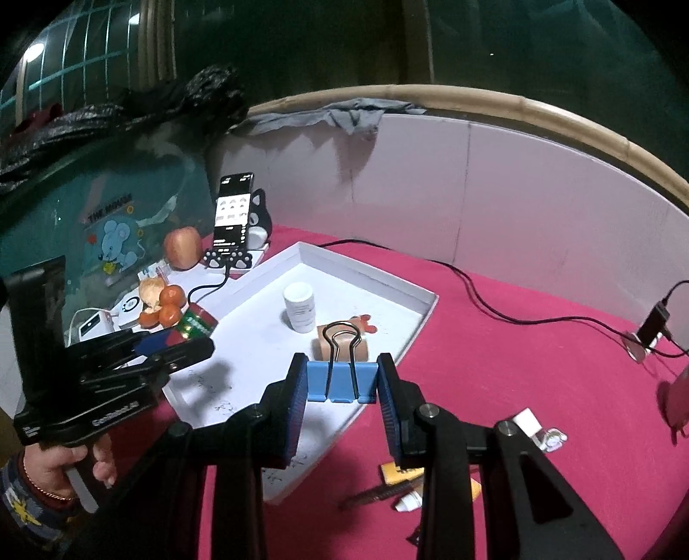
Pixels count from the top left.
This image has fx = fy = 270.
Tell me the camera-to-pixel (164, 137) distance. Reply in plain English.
Close to 38.8 centimeters.
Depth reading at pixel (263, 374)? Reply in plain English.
It's roughly 28.7 centimeters from the lens.
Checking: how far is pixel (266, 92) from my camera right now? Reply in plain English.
I'd say 56.1 centimeters.
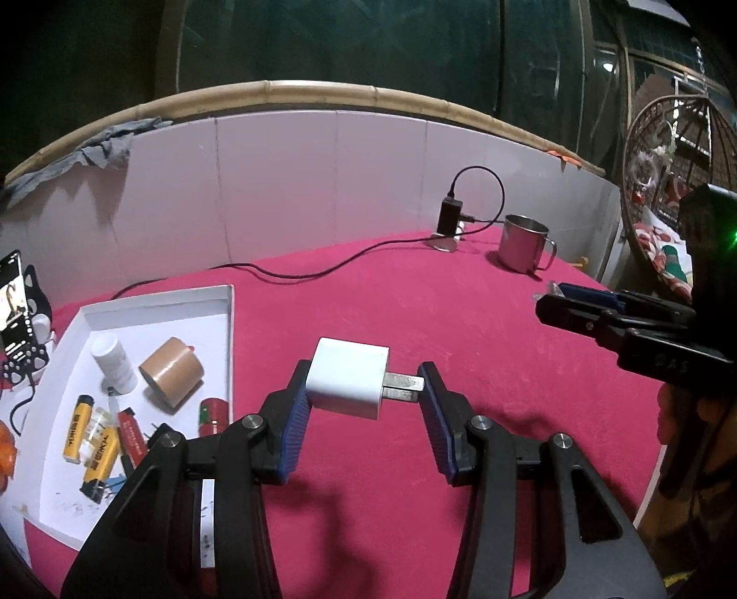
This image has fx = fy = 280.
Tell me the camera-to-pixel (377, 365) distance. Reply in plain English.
Close to 10.2 centimeters.
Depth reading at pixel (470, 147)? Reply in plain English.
It's roughly 55.2 centimeters from the lens.
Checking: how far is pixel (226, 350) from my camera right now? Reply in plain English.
I'd say 28.1 centimeters.
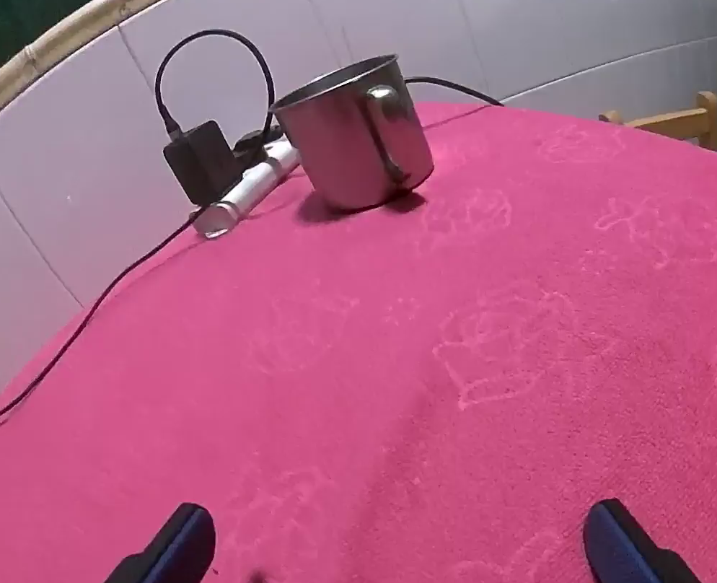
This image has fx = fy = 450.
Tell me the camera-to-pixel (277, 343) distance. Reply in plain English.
Close to 22.0 centimeters.
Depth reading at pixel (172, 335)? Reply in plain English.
It's roughly 28.2 centimeters from the lens.
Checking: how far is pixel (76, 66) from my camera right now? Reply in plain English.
I'd say 34.7 centimeters.
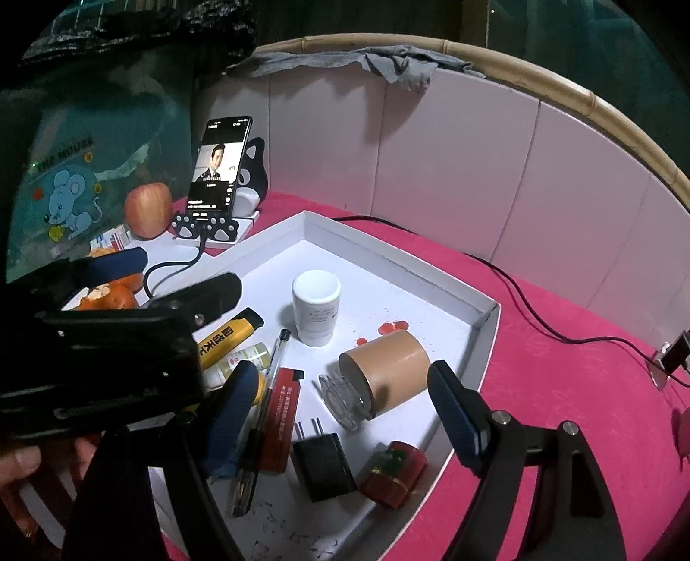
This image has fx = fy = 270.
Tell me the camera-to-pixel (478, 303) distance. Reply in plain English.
Close to 23.7 centimeters.
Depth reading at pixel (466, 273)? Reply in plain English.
It's roughly 32.1 centimeters from the lens.
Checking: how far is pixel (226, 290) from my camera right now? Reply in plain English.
I'd say 11.1 centimeters.
